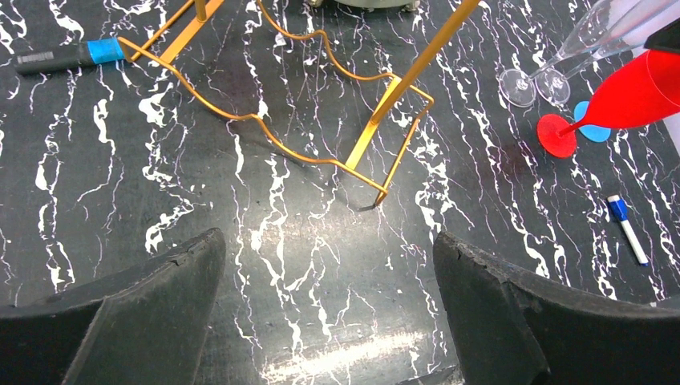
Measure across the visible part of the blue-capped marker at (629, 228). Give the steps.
Actual size ≈ 11.2 cm
Opposite edges: (613, 196), (647, 264)
Apparent size = sqrt((647 - 613)^2 + (264 - 196)^2) = 76 px
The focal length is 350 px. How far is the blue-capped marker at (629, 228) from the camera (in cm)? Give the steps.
Depth = focal length * actual size / apparent size = 350 * 11.2 / 76 = 51.6 cm
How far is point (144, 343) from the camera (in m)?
0.09
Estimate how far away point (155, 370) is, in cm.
9.1
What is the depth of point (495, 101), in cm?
53.5
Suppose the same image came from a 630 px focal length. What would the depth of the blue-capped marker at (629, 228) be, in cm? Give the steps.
Depth = focal length * actual size / apparent size = 630 * 11.2 / 76 = 92.8 cm
